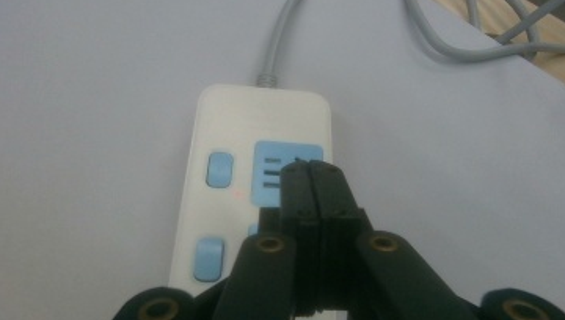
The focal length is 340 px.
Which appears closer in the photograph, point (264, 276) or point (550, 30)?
point (264, 276)

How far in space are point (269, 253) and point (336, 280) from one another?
0.85 inches

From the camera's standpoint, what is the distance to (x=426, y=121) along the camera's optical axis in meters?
0.22

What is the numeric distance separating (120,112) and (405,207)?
0.581ft

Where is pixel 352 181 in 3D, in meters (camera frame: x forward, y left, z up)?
(0.200, -0.041, -0.012)

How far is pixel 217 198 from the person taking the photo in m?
0.16

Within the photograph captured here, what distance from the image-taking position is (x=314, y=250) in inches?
3.20

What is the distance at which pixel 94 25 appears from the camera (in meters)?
0.23

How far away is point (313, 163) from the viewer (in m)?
0.13

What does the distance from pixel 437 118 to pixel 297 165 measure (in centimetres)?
13.5

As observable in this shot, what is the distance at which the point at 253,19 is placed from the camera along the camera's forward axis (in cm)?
24.3

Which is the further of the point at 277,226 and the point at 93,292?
the point at 93,292

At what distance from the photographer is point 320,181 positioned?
10.6cm

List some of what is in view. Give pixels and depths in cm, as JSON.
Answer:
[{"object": "strip", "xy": [259, 126], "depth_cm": 17.5}]

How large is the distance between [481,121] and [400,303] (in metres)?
0.21

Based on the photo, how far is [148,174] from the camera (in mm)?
188

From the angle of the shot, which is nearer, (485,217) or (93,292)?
(93,292)

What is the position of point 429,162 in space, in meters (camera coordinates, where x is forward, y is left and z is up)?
(0.211, -0.091, -0.002)
